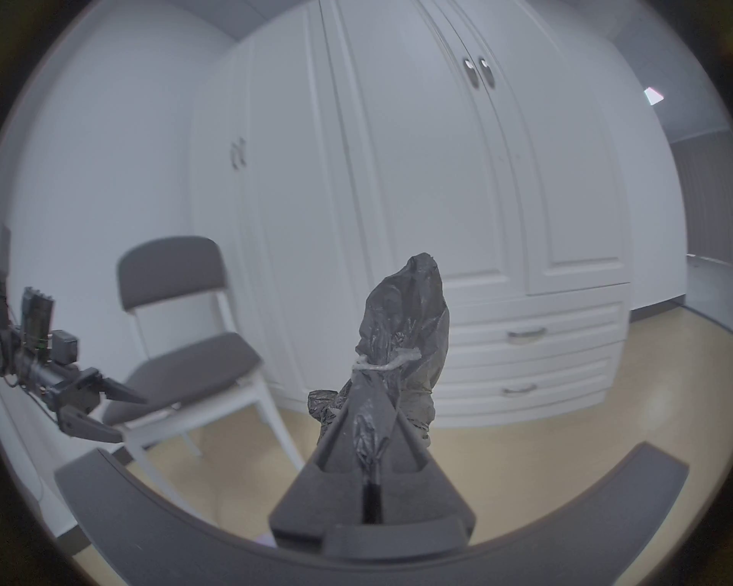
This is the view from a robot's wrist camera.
Question: From this vantage point, how far off is pixel <465, 277>?
Answer: 0.453 m

Question: Report the depth value at pixel <539, 281>.
Answer: 0.395 m

Question: How far away from the viewer does pixel <191, 264> sit?
Answer: 0.535 m

Question: i need the depth for pixel <343, 282>
Answer: 0.550 m

Question: Estimate the true distance between pixel <465, 277> and pixel <522, 422>.
Answer: 0.553 m

Question: What's the spatial distance between pixel <299, 300> and pixel <321, 293>?
Answer: 0.089 m

